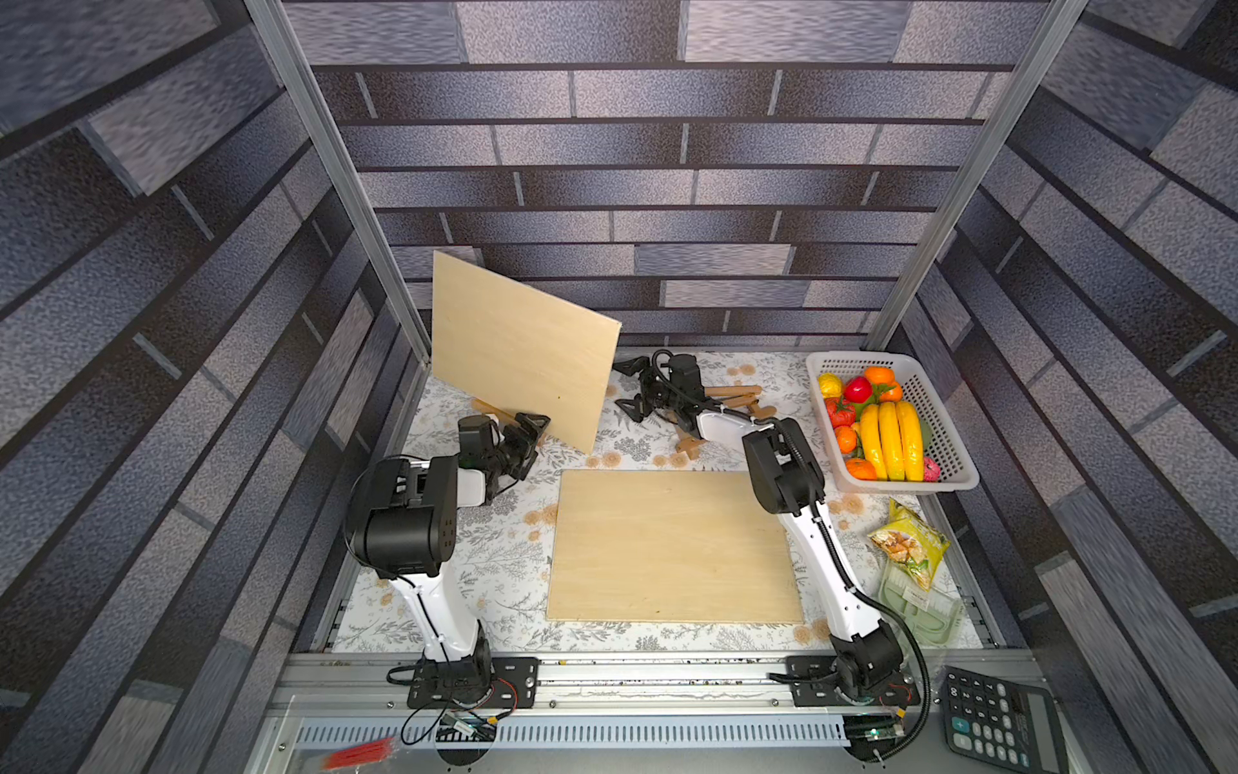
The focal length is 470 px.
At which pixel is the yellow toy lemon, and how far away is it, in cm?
(831, 387), 106.5 cm
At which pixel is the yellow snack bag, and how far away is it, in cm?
(907, 538), 85.6 cm
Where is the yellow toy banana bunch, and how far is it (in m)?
(891, 433), 0.954 m
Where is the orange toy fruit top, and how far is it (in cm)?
(879, 375), 105.0 cm
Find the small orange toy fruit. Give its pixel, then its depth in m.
(846, 436), 0.995 m
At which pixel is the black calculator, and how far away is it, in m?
(992, 698), 0.723 m
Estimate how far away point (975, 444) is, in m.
0.90
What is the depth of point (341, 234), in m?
0.93
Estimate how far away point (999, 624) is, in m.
0.85
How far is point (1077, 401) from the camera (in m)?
0.70
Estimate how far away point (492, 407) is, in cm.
104.9
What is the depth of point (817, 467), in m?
0.72
